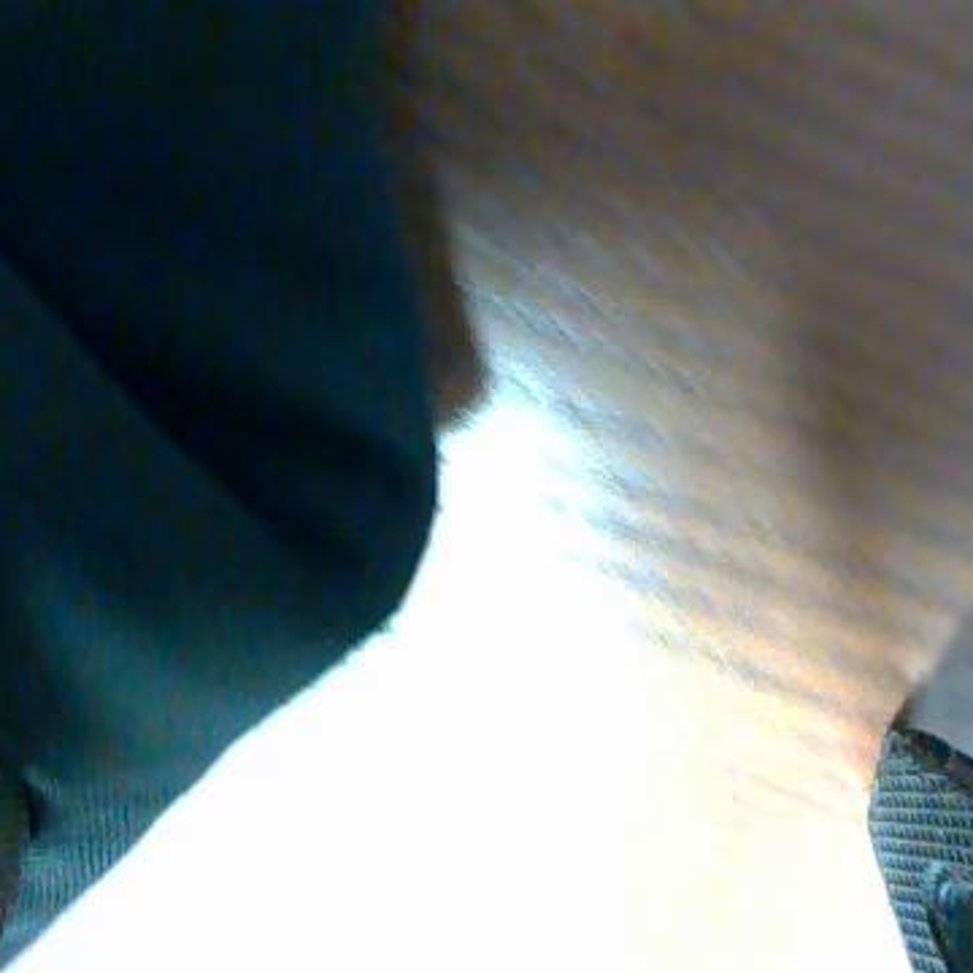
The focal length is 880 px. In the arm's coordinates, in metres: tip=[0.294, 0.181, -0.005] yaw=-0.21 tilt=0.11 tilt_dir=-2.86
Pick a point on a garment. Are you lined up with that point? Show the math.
Garment: pixel (9, 433)
Spot straight below the gripper: (449, 745)
Gap right in the picture ~ -0.038 m
Gap up in the picture ~ 0.043 m
Picture right, in the arm's axes = (cos(yaw), sin(yaw)) = (cos(-0.21), sin(-0.21)) = (0.978, -0.208)
Picture up, in the arm's axes = (-sin(yaw), cos(yaw)) = (0.208, 0.978)
Move = gap right * picture right + gap up * picture up = -0.038 * (0.978, -0.208) + 0.043 * (0.208, 0.978) = (-0.028, 0.050) m
New position = tip + move = (0.294, 0.181) + (-0.028, 0.050) = (0.266, 0.231) m
Distance to move = sqrt((-0.028)**2 + 0.050**2) = 0.057 m
Lined up (within 0.02 m)? 0.057 >= 0.02, so no
